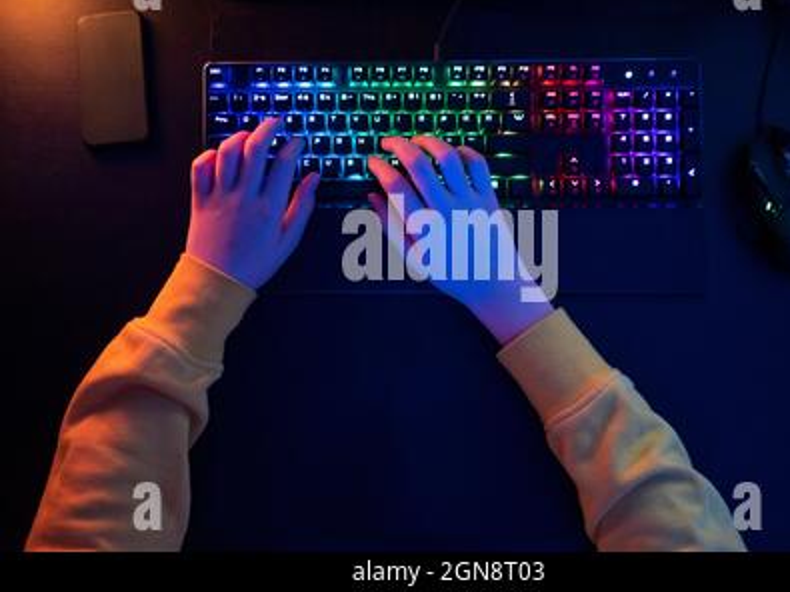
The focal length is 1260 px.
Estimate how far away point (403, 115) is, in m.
1.105
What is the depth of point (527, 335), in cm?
107.2
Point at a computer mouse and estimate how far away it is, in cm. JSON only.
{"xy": [787, 201], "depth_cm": 108.3}
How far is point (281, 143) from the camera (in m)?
1.104
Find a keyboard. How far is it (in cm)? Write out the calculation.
Pixel: (481, 115)
Endpoints: (205, 103), (701, 139)
Size in the image = √((701 − 205)² + (139 − 103)²) = 497 px
Real size ≈ 43.7 cm
Distance from the camera = focal length × real size / size in the image = 1260 × 43.7 / 497 = 110.8 cm
